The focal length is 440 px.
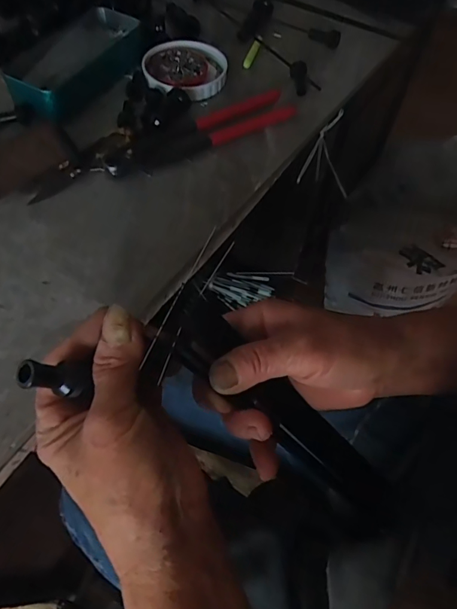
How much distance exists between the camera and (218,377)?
0.815 ft

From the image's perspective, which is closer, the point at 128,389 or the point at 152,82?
the point at 128,389

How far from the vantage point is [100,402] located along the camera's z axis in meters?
0.211

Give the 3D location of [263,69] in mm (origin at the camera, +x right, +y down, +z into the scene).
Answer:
(40, -266, 502)

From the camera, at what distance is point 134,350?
0.765 feet

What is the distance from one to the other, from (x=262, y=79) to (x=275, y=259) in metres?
0.663

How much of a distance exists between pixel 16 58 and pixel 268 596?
0.593 meters

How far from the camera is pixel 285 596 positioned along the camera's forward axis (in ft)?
1.173

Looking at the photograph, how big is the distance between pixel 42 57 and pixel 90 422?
1.422 ft

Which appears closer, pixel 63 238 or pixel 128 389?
pixel 128 389

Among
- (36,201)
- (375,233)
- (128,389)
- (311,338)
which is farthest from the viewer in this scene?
(375,233)

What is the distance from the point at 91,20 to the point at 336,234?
0.718 m

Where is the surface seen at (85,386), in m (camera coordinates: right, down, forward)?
(-0.075, 0.043, 0.233)

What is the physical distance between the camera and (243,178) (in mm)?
416

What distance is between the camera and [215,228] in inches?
14.87

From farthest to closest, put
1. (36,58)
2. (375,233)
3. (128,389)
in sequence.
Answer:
(375,233) > (36,58) > (128,389)

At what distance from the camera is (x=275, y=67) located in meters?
0.496

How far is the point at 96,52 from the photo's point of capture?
0.466m

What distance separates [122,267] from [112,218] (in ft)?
0.181

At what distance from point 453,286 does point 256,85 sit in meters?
0.812

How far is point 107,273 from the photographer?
349 millimetres

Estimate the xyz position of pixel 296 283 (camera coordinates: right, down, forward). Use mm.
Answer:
(188, -57, 1220)

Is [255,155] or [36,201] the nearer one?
[36,201]
